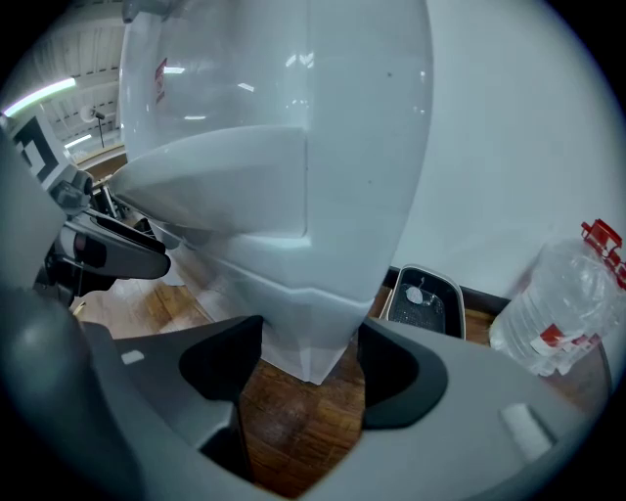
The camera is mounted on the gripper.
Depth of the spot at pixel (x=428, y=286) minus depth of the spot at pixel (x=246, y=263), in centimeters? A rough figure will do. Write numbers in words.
Twenty-five centimetres

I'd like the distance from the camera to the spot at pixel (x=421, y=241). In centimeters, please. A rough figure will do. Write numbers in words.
Thirty-five centimetres

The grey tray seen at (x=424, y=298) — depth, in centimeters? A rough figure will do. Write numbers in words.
Thirty centimetres

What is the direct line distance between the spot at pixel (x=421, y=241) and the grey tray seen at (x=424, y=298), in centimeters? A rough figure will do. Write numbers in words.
Fifteen centimetres

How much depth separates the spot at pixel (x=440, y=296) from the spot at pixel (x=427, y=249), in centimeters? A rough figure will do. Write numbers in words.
Six centimetres

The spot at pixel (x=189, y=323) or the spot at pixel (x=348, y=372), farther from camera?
The spot at pixel (x=189, y=323)

